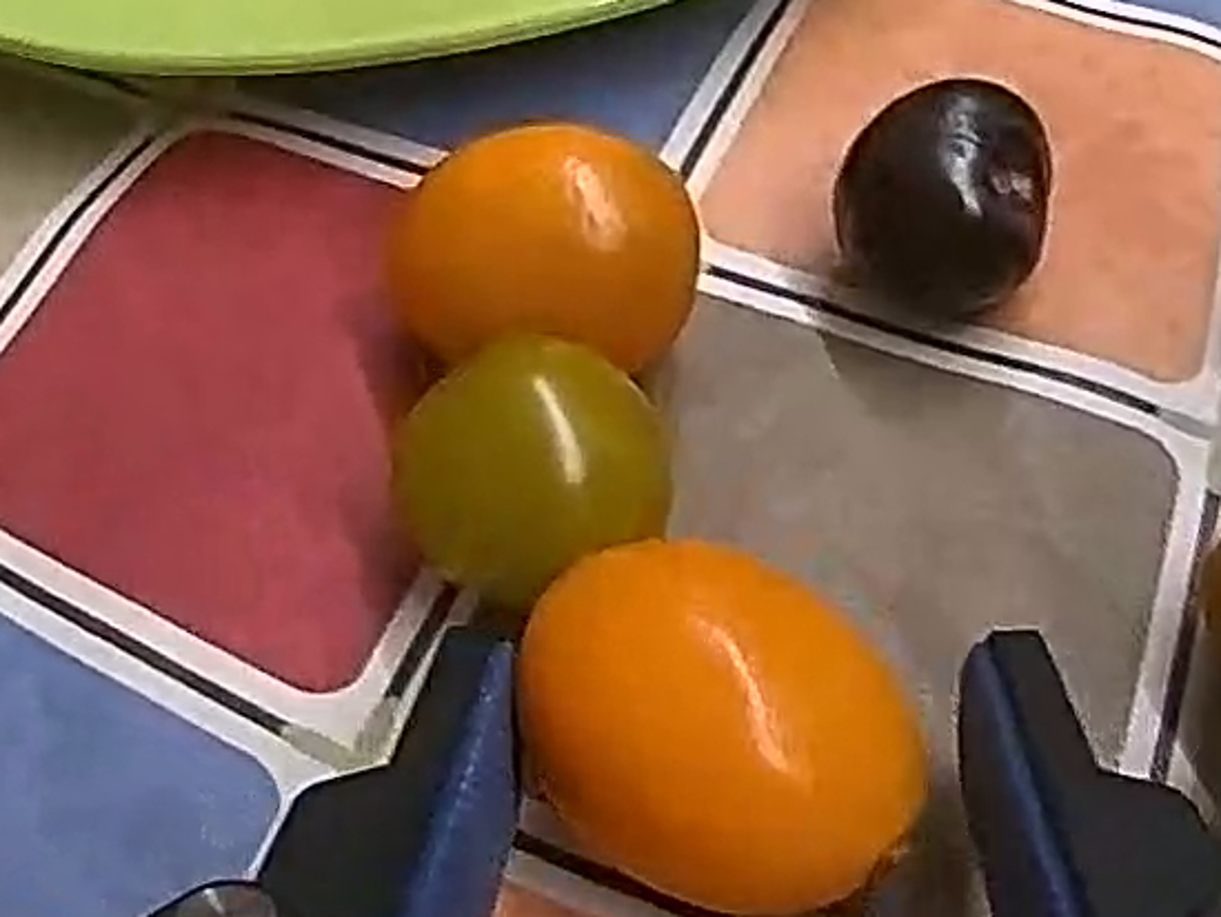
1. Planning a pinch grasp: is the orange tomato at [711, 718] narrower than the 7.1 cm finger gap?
yes
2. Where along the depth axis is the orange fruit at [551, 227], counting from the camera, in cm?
The z-distance from the camera to the orange fruit at [551, 227] is 14.5 cm.
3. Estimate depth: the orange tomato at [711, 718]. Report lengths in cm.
The orange tomato at [711, 718] sits 10.8 cm from the camera.
